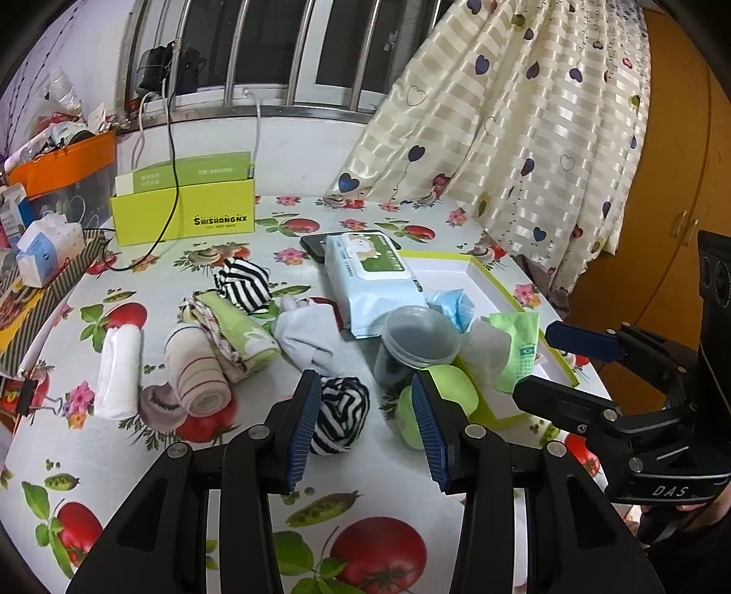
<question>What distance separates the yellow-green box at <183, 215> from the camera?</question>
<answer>approx. 15.0 inches</answer>
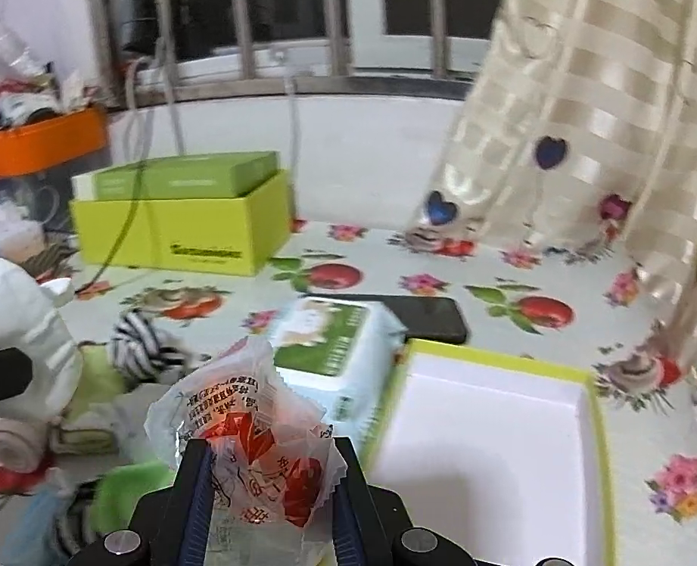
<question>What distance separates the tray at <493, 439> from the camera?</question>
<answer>approx. 12.3 inches</answer>
